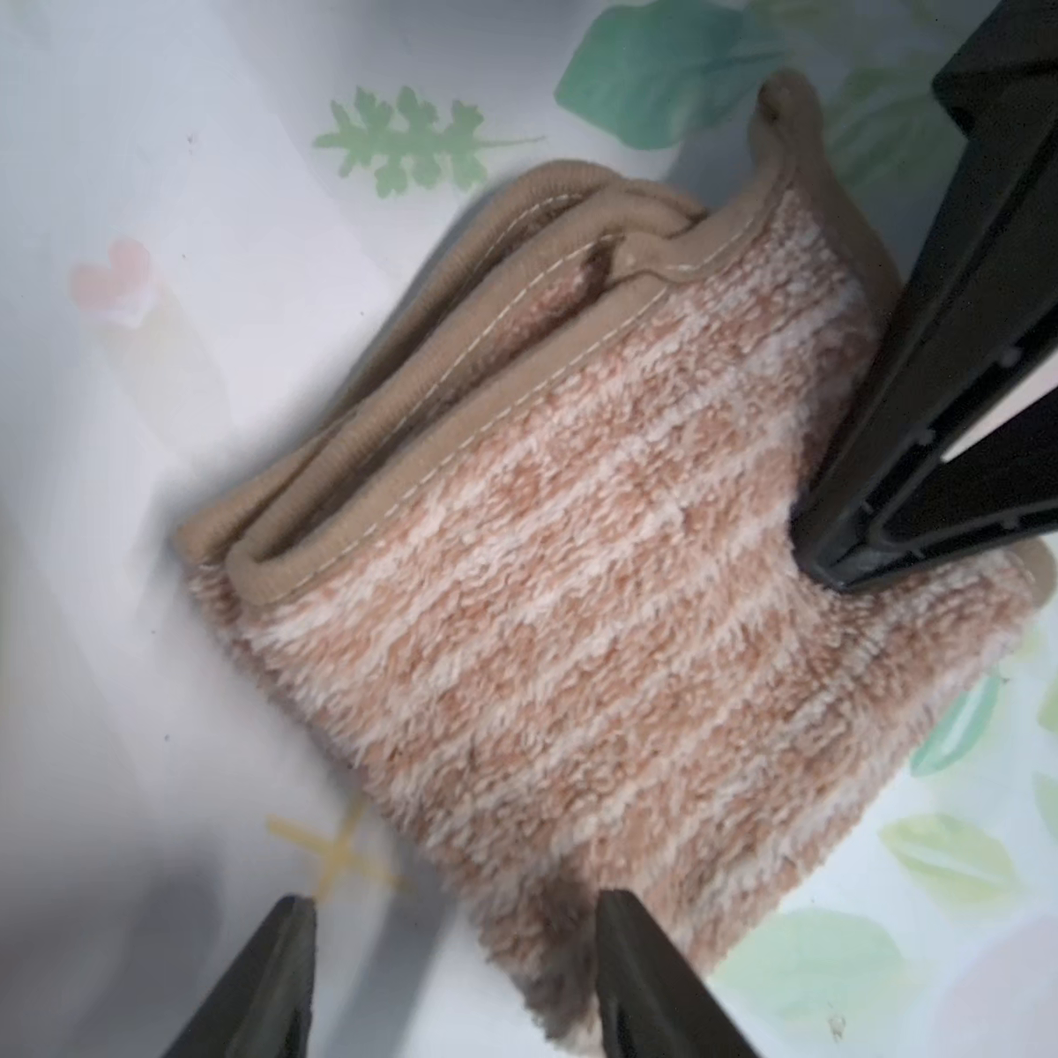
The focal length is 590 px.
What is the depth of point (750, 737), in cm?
11.5
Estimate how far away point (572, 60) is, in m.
0.125
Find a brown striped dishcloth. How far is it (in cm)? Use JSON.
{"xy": [506, 582], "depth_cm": 10.8}
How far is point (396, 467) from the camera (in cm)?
10.4
